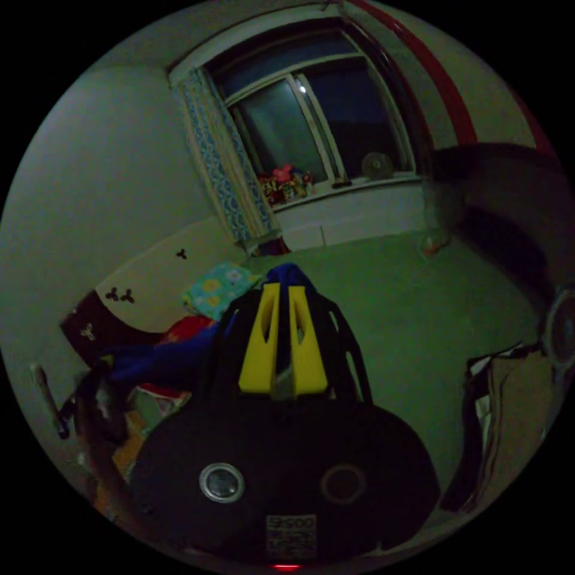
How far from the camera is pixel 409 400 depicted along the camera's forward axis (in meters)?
0.347

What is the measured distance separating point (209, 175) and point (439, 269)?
6.452 ft

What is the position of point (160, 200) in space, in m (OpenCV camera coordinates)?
(-1.025, -0.719, 0.994)

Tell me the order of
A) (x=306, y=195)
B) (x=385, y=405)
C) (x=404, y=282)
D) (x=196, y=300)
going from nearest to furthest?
(x=385, y=405)
(x=404, y=282)
(x=196, y=300)
(x=306, y=195)

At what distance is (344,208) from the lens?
131.0cm

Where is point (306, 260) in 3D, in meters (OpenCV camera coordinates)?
(0.143, -0.247, 1.337)

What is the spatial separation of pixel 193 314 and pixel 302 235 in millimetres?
1150

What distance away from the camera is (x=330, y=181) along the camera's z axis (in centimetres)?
134.0

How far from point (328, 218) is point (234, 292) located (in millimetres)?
1009

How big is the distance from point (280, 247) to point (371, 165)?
115.5 centimetres

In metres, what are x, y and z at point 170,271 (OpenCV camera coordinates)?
(-0.872, -0.151, 1.057)

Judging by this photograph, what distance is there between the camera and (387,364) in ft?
1.537

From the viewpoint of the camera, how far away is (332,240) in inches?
58.16

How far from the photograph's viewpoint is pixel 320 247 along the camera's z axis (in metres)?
1.480

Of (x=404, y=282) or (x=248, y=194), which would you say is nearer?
(x=404, y=282)

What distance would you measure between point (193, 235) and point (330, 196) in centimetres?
122.6

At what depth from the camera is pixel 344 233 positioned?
4.638 ft

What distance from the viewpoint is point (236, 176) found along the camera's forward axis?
4.127 ft

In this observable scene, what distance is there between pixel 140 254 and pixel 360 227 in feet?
5.659

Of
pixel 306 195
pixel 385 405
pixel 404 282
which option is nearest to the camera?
pixel 385 405

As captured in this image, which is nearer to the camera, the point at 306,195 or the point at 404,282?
the point at 404,282

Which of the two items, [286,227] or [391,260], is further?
[286,227]

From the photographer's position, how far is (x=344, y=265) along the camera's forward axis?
42.69 inches
